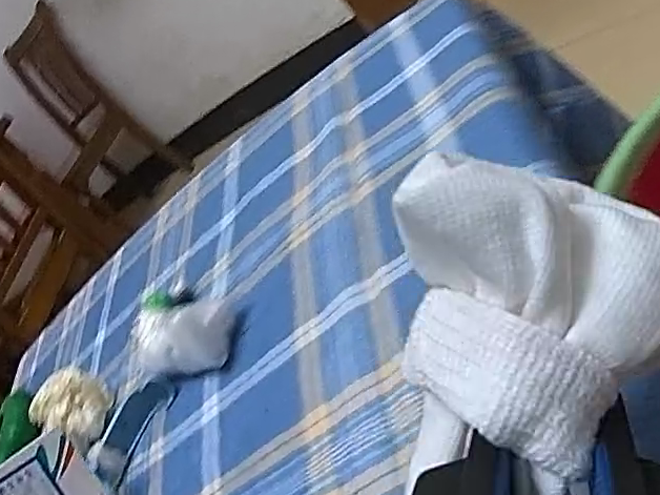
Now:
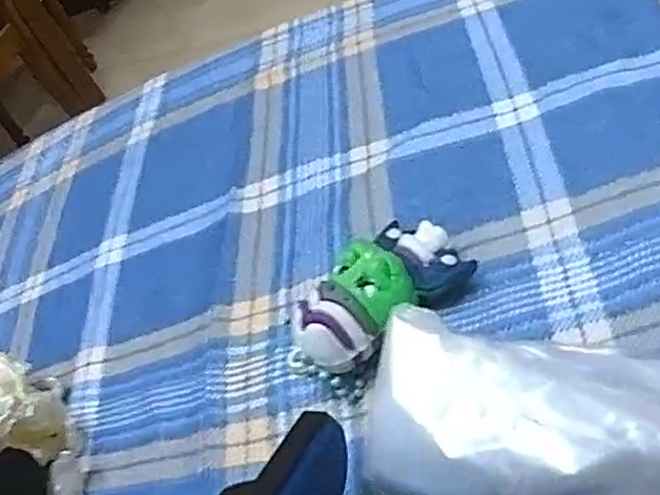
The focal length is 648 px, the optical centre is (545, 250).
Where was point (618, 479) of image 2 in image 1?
[168, 344]
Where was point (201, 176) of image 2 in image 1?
[128, 292]
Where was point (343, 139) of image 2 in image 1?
[173, 257]
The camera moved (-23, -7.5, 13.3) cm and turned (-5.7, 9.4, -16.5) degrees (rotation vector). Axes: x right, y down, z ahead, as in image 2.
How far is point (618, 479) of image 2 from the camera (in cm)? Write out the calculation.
In image 1: (168, 344)
Lens distortion: too large to triangulate
Depth ≈ 9.9 cm
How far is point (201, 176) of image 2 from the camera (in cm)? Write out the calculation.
In image 1: (128, 292)
Lens distortion: too large to triangulate
Depth ≈ 20.9 cm
